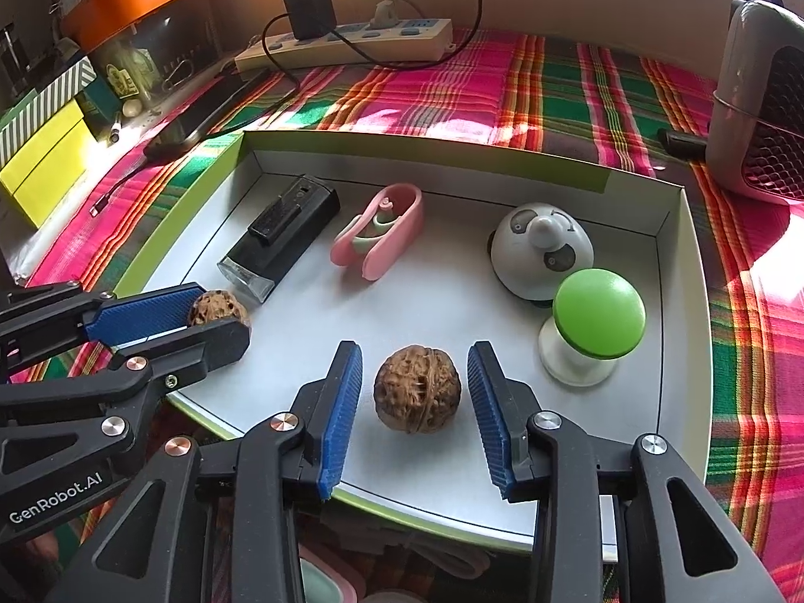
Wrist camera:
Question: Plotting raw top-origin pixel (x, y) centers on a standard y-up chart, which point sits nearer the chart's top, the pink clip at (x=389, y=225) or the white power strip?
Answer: the pink clip

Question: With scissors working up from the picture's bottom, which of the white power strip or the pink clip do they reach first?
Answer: the pink clip

